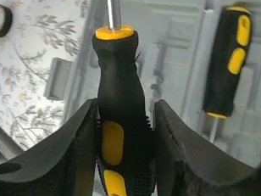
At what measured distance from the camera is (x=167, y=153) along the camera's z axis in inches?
3.65

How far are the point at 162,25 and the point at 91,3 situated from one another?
0.08 meters

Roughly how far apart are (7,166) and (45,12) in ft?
1.12

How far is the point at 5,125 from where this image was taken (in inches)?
15.89

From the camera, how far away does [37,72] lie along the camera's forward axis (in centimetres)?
38.5

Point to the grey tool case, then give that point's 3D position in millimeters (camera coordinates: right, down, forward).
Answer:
(171, 40), at (36, -50, 290)

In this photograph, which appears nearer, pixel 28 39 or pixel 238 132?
pixel 238 132

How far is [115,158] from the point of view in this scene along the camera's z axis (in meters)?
0.13

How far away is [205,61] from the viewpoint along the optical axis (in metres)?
0.26

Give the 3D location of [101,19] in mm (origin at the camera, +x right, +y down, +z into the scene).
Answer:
(-29, -79, 328)

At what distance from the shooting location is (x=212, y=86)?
25.0cm

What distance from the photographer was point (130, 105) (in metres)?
0.13

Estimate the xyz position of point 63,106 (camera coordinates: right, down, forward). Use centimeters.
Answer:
(-7.1, 0.9, 35.8)

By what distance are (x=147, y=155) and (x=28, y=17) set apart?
32.4 cm

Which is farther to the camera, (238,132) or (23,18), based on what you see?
(23,18)

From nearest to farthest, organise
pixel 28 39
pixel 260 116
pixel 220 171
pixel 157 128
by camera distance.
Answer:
pixel 220 171, pixel 157 128, pixel 260 116, pixel 28 39

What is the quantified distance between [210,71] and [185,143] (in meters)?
0.17

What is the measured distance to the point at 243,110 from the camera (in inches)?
9.62
